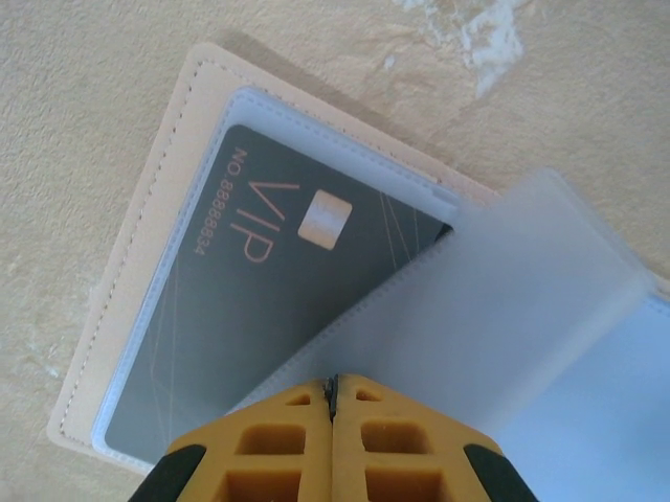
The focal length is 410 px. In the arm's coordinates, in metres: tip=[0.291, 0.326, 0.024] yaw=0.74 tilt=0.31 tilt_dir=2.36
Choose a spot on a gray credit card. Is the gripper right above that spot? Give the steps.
Gray credit card: pixel (289, 240)
Going straight down, the gripper lands at: (336, 374)
Offset right in the image ≈ -0.010 m
Offset up in the image ≈ 0.035 m
Image right, in the arm's axes = (cos(yaw), sin(yaw)) = (cos(0.74), sin(0.74)) = (0.738, 0.674)
Image up, in the arm's axes = (-sin(yaw), cos(yaw)) = (-0.674, 0.738)
Move = offset right * image right + offset up * image up = -0.010 * (0.738, 0.674) + 0.035 * (-0.674, 0.738) = (-0.031, 0.019) m
Target = tip + move = (0.291, 0.326) + (-0.031, 0.019) = (0.260, 0.345) m
Distance to move = sqrt((-0.031)^2 + 0.019^2) = 0.036 m
Lined up (within 0.02 m)? 0.036 >= 0.02, so no
